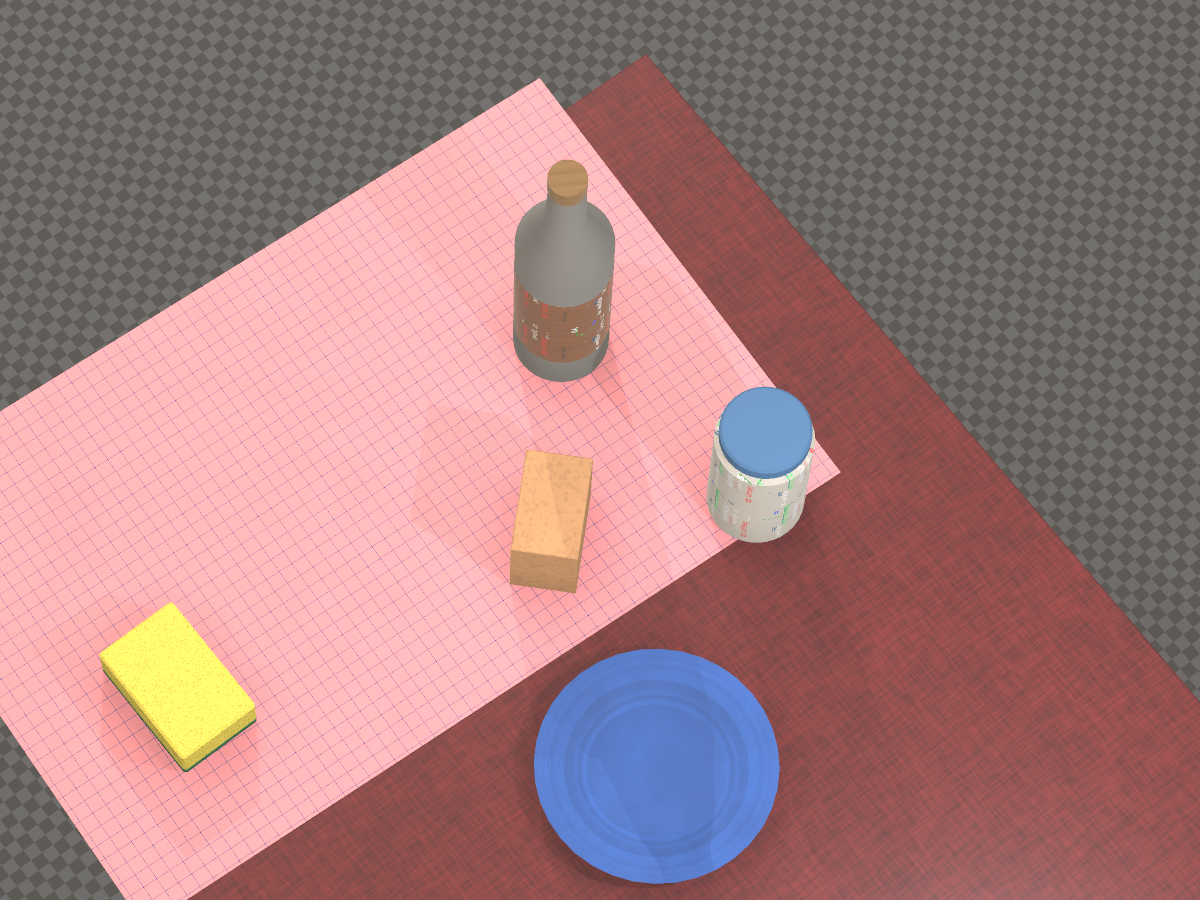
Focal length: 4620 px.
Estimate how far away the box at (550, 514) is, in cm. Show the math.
Real span: about 10.9 cm
Edges: (540, 588), (560, 454)
Apparent span = sqrt((560 - 540)^2 + (588 - 454)^2) = 135 px
Distance from the camera = focal length * real span / apparent span = 4620 * 10.9 / 135 = 373.0 cm
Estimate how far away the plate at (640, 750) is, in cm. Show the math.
Real span: about 18.6 cm
Edges: (571, 681), (741, 851)
Apparent span = sqrt((741 - 571)^2 + (851 - 681)^2) = 240 px
Distance from the camera = focal length * real span / apparent span = 4620 * 18.6 / 240 = 358.1 cm
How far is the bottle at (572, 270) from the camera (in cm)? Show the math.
Real span: about 7.5 cm
Edges: (514, 269), (613, 271)
Apparent span = sqrt((613 - 514)^2 + (271 - 269)^2) = 99 px
Distance from the camera = focal length * real span / apparent span = 4620 * 7.5 / 99 = 350.0 cm
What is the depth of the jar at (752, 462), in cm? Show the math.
Real span: about 7.5 cm
Edges: (711, 457), (809, 471)
Apparent span = sqrt((809 - 711)^2 + (471 - 457)^2) = 99 px
Distance from the camera = focal length * real span / apparent span = 4620 * 7.5 / 99 = 350.0 cm
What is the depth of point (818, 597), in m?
3.584
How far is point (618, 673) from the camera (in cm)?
354.2
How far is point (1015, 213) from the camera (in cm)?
439.8
